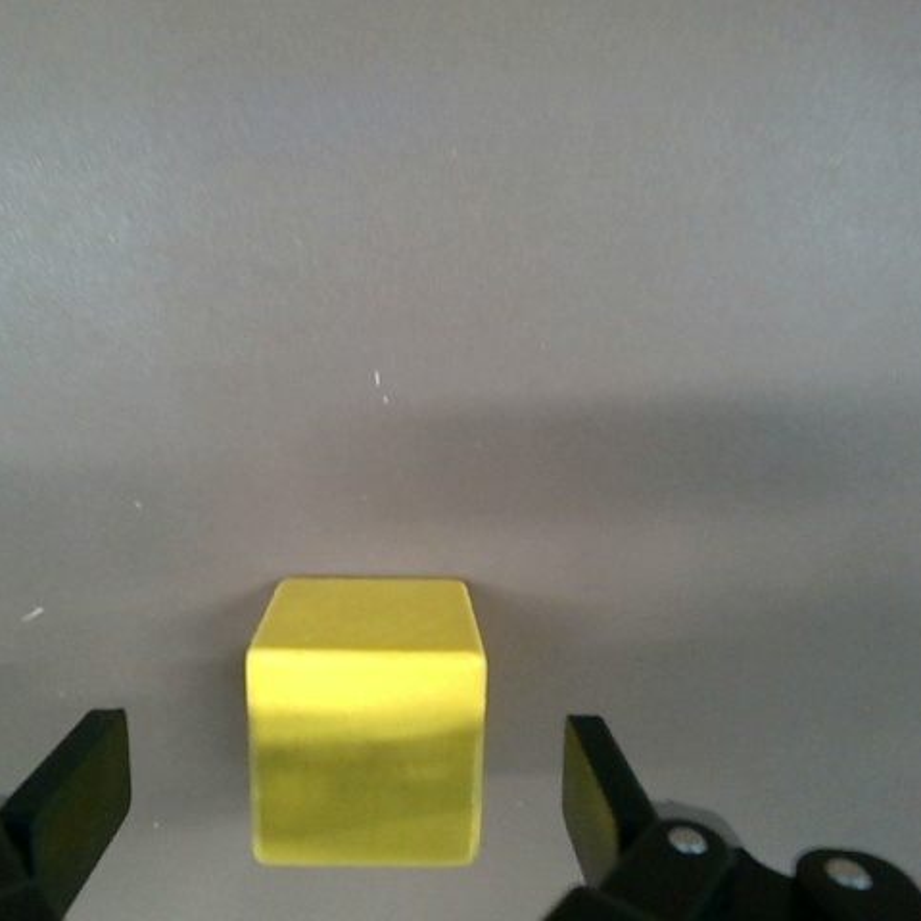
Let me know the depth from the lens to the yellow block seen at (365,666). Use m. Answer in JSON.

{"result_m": 0.15}

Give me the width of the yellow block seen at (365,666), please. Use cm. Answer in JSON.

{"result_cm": 5}

